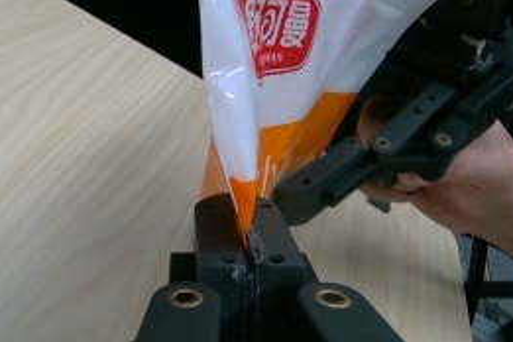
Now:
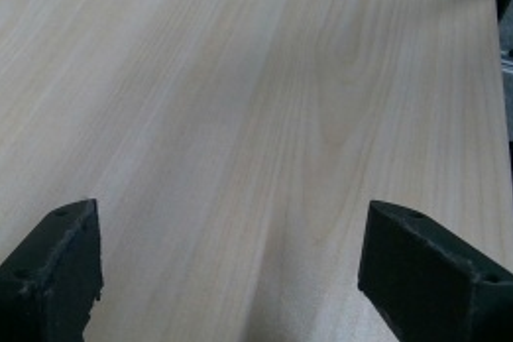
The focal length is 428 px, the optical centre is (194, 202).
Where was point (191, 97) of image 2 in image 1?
out of view
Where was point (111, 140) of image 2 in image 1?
out of view
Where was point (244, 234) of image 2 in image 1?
out of view
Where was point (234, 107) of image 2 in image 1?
out of view
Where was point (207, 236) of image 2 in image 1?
out of view
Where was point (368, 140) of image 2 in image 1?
out of view
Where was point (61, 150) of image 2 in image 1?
out of view
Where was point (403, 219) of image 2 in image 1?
on the gripper
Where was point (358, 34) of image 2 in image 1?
out of view
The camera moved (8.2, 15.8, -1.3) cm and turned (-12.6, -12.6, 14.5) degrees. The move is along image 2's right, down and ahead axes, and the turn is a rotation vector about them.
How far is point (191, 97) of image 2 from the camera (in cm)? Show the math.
In image 1: out of view, so can't triangulate
Depth ~ 17.8 cm
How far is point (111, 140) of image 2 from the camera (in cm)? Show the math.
In image 1: out of view, so can't triangulate
Depth ~ 16.4 cm
